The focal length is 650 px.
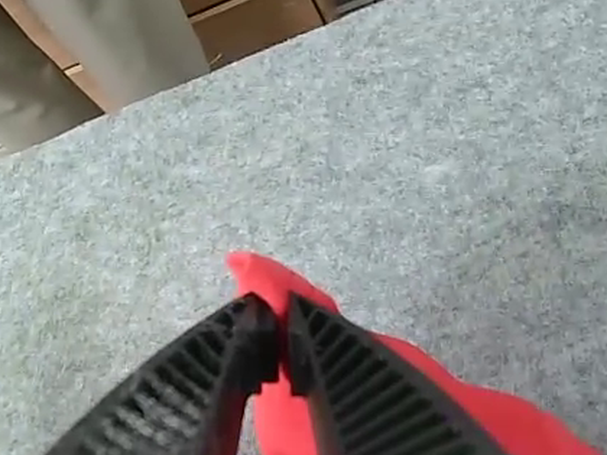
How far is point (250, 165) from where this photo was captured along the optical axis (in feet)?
1.098

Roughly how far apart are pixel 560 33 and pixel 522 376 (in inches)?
5.70

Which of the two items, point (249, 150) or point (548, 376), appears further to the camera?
point (249, 150)

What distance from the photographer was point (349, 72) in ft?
1.065

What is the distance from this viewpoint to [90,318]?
36.7 centimetres

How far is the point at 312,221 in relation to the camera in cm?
30.9

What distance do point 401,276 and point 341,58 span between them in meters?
0.119

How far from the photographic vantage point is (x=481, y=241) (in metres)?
0.269

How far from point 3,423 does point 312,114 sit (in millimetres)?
246

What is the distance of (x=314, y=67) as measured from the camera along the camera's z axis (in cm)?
33.5

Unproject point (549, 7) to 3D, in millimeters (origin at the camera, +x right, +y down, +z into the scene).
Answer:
(108, -96, 283)

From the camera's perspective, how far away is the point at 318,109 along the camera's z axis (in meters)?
0.326

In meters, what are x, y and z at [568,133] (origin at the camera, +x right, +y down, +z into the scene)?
(0.108, -0.038, 0.263)

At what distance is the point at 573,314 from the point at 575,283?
0.038 ft

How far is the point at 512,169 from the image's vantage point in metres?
0.271

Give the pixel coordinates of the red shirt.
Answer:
(526, 436)

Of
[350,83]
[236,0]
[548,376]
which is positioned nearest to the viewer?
[548,376]

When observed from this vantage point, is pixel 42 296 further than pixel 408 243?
Yes
